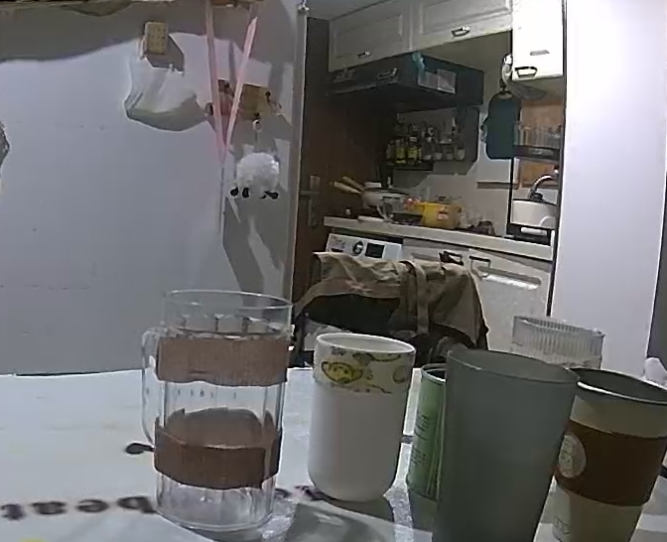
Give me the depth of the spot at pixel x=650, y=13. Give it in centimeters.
196.5 centimeters
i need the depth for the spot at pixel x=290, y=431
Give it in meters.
0.623 meters
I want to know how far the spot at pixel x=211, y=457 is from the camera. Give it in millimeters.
407 millimeters
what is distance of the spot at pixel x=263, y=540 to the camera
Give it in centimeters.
40.7 centimeters
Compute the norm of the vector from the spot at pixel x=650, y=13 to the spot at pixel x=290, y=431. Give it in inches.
75.2 inches
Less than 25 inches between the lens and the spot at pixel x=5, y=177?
no
